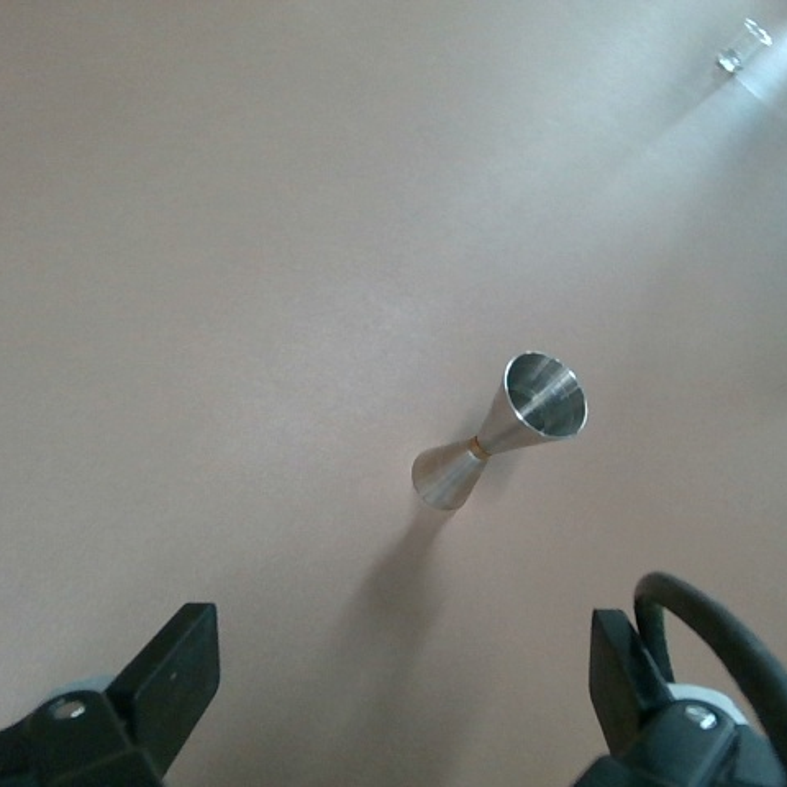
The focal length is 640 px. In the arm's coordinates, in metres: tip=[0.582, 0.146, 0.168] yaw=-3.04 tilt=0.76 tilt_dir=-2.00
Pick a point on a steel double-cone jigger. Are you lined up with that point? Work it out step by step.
Steel double-cone jigger: at (540, 400)
Going straight down, the gripper lands at: (266, 708)
Gap right in the picture ≈ 0.103 m
Gap up in the picture ≈ 0.139 m
Picture right, in the arm's axes = (cos(yaw), sin(yaw)) = (cos(-3.04), sin(-3.04)) = (-0.995, -0.101)
Picture up, in the arm's axes = (-sin(yaw), cos(yaw)) = (0.101, -0.995)
Move = gap right * picture right + gap up * picture up = 0.103 * (-0.995, -0.101) + 0.139 * (0.101, -0.995) = (-0.088, -0.149) m
Target = tip + move = (0.582, 0.146) + (-0.088, -0.149) = (0.494, -0.003) m
Distance to move = sqrt((-0.088)^2 + (-0.149)^2) = 0.173 m
Lined up (within 0.02 m)? 0.173 >= 0.02, so no
